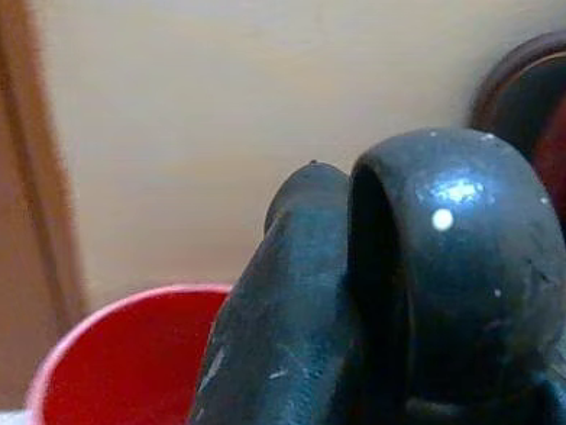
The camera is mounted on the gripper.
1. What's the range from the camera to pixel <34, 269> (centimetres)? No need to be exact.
70 cm
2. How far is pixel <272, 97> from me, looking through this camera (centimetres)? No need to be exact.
55 cm
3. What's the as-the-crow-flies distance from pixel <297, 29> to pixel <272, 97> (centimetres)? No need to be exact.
7 cm
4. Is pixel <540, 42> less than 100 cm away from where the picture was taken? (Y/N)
Y
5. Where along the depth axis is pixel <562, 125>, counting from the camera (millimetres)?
458 mm
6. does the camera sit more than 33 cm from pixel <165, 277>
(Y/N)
Y
